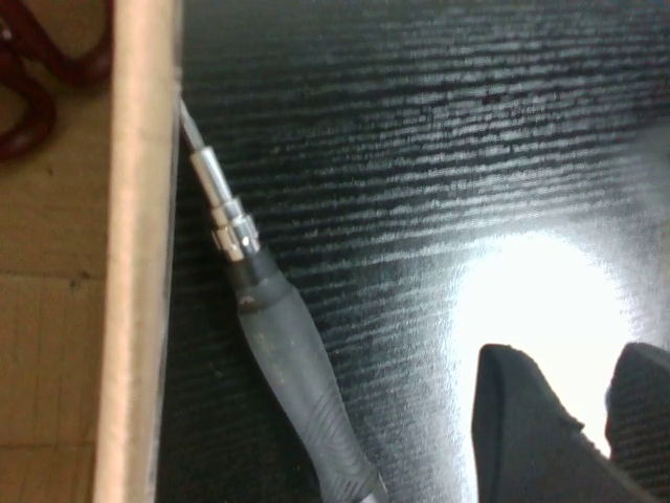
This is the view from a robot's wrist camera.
Operator: Please tell me the depth of the screwdriver at 277,335 as seen from the camera.
Robot: 194 mm
Operator: What's the range from the camera to point 223,461?
Robot: 213 mm
Operator: Looking at this photo, what's the depth of point 339,67?
Robot: 208 mm
Operator: Give me the range from the camera to point 195,125.
Robot: 196 mm
Operator: How far off is point 257,481 from whoever took this picture?
Robot: 217 mm
Operator: How far does point 621,347 lie from the point of view of this shot?
Robot: 253 mm
